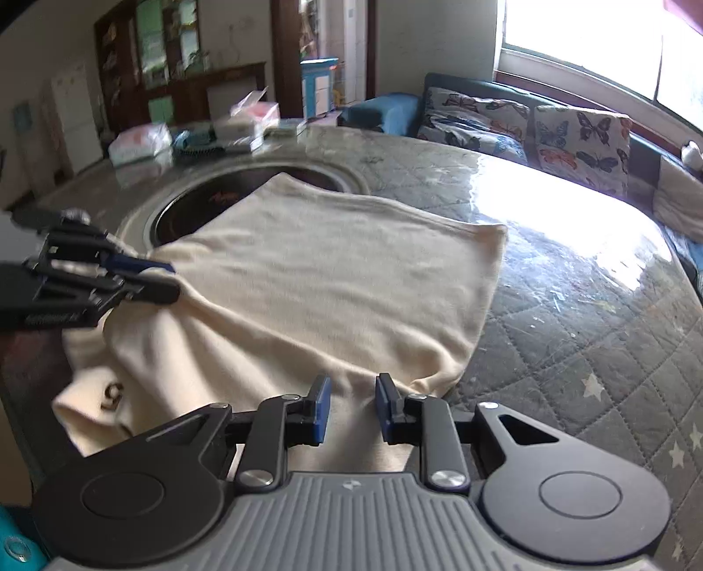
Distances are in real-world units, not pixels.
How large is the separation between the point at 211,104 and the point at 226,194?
2672 millimetres

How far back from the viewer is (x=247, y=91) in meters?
2.19

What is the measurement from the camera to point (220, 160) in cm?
48.3

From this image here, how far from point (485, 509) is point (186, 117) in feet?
10.10

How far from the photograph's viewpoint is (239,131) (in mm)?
515

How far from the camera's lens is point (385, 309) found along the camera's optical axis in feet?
0.75

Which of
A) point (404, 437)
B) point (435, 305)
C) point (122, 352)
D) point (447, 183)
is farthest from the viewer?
point (447, 183)

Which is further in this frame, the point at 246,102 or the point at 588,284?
the point at 246,102

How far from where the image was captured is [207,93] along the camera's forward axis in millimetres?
2128

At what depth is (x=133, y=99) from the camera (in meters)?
2.85

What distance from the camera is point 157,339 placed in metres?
0.18

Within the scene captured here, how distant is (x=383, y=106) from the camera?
1.35 m

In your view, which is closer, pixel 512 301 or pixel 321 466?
pixel 321 466

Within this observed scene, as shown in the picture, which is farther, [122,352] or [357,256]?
[357,256]

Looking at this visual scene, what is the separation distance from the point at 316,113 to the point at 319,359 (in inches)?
143.44

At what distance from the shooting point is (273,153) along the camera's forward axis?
0.49 m

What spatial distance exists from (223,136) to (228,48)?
256.4 centimetres

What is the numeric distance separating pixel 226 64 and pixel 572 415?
319.2 centimetres

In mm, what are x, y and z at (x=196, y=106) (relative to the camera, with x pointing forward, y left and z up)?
(2170, 1332, 1678)

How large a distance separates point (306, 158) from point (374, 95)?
192.6 centimetres

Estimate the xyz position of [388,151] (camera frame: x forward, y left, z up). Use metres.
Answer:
(0.490, -0.057, 0.250)

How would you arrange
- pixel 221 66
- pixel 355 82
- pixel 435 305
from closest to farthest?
pixel 435 305
pixel 221 66
pixel 355 82

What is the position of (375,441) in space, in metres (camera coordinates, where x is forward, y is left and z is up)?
(0.133, -0.009, -0.059)
